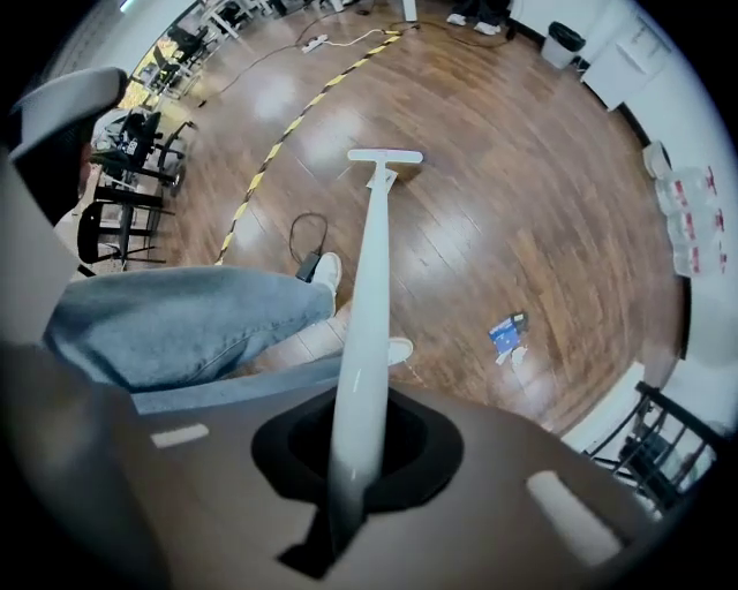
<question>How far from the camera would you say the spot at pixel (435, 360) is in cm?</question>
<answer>62.0</answer>
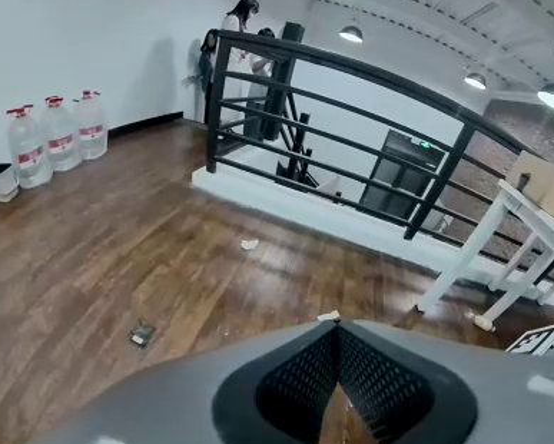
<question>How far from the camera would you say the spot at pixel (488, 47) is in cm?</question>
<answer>230.1</answer>
